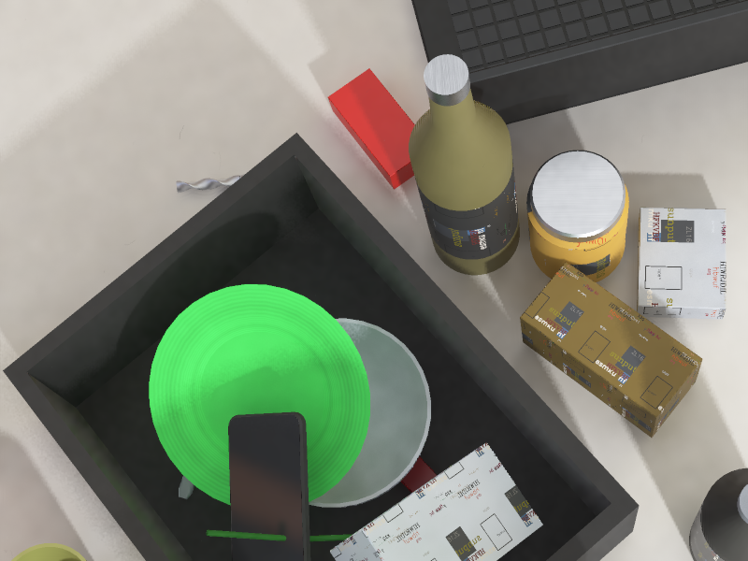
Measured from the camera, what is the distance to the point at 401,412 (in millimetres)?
1167

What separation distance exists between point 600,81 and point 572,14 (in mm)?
123

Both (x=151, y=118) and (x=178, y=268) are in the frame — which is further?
(x=151, y=118)

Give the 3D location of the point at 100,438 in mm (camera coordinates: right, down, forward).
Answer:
(-233, 134, 1208)

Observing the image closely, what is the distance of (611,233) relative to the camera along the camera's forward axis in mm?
1105

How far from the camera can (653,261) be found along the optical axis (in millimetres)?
1165

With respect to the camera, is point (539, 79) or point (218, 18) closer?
point (539, 79)

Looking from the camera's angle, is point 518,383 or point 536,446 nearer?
point 518,383

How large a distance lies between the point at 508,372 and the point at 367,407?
0.361ft

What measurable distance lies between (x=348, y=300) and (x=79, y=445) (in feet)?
0.874

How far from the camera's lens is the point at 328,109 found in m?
1.282

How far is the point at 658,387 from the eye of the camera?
3.568 ft

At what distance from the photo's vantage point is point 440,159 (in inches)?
40.08

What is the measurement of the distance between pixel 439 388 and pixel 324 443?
0.133 meters

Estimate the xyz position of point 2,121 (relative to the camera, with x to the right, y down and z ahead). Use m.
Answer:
(-0.347, -0.149, 1.324)

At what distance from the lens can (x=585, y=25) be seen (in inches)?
49.68

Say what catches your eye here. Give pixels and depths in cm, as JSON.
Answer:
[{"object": "plate", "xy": [257, 375], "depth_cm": 110.5}, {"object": "box", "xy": [610, 349], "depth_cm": 110.2}]

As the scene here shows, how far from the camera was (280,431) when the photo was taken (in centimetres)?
105.7
